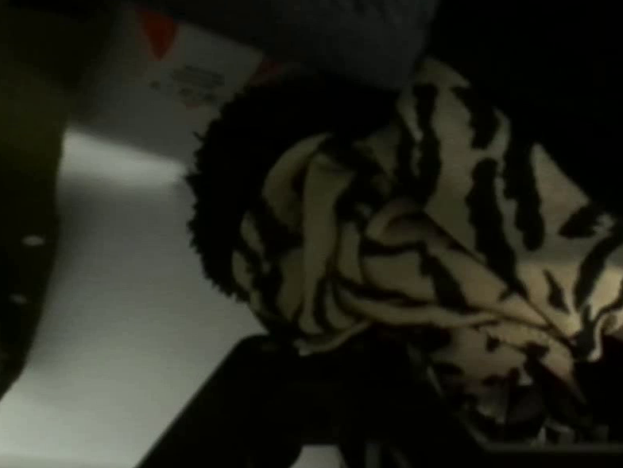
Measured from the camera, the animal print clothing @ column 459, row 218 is 0.094 metres away.
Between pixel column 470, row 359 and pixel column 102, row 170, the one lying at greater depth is pixel column 102, row 170.
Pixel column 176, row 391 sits 0.187 metres from the camera.
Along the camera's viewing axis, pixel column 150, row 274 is 0.172 metres out.
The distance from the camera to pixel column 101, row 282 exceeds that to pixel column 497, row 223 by 0.080 metres.
